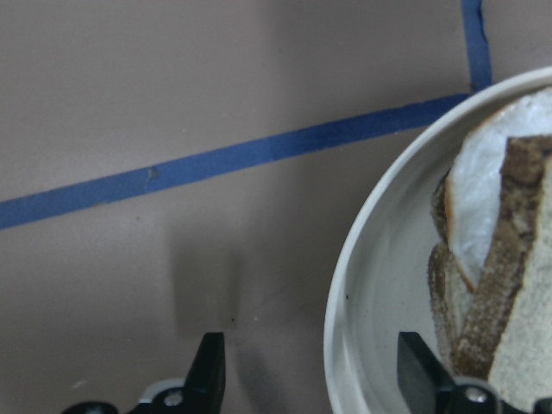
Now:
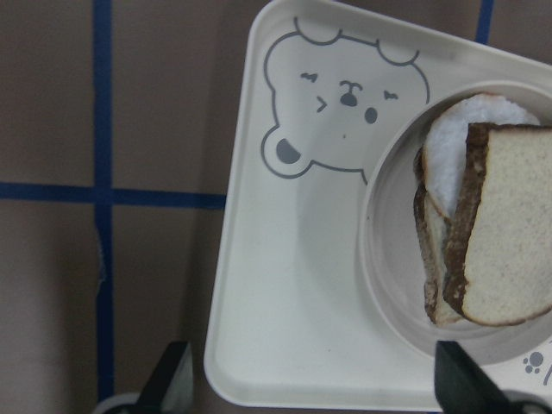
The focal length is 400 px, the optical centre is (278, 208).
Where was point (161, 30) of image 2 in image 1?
out of view
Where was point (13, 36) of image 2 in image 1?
out of view
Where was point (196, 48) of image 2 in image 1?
out of view
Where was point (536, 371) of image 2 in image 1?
out of view
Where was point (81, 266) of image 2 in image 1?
out of view
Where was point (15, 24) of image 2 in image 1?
out of view
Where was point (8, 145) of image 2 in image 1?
out of view
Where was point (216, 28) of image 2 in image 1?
out of view
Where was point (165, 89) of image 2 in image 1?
out of view
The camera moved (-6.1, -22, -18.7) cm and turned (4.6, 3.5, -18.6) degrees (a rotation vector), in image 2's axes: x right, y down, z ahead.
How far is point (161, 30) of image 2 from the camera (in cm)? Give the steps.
Match in image 1: out of view, so can't triangulate
Estimated depth ≈ 24.1 cm
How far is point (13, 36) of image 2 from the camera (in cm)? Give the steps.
Match in image 1: out of view, so can't triangulate
Estimated depth ≈ 22.6 cm
